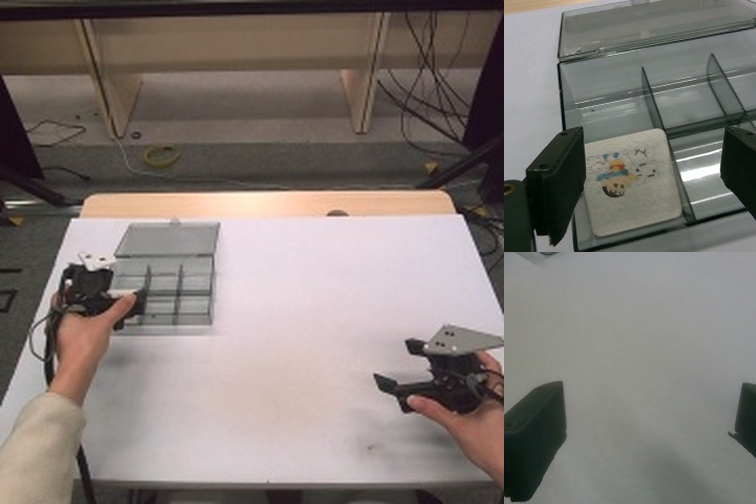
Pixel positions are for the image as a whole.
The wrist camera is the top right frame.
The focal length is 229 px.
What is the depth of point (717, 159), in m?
0.169
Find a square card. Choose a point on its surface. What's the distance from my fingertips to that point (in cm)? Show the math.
Where the fingertips would meet: pixel (654, 141), depth ≈ 11.4 cm
Square card: pixel (633, 184), depth ≈ 14.5 cm
Forward = object depth − fingertip depth = 14.5 − 11.4 = 3.1 cm
Right of the fingertips ≈ -1.1 cm
Down from the fingertips ≈ 2.9 cm
Straight-line distance = √(forward² + right² + down²) = √(3.1² + (-1.1)² + 2.9²) = 4.4 cm
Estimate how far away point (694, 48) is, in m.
0.179
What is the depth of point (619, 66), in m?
0.178
